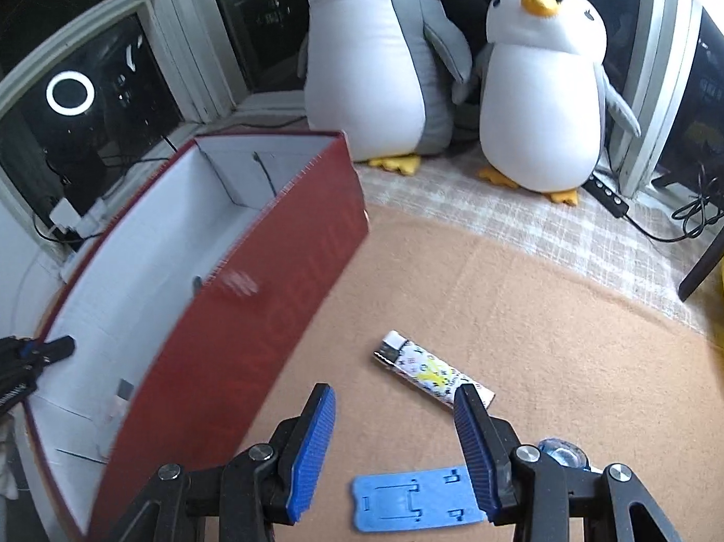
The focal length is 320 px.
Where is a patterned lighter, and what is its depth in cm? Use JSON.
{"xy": [419, 366], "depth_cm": 20.3}
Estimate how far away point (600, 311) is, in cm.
21.6
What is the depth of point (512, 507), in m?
0.061
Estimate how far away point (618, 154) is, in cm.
26.7
